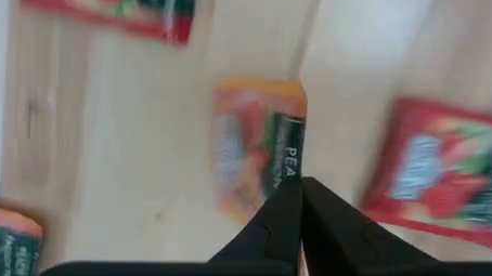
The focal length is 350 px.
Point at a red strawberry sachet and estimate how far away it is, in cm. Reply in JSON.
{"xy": [461, 156], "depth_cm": 16.1}
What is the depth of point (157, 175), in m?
0.171
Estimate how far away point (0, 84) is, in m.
0.161
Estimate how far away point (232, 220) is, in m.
0.177
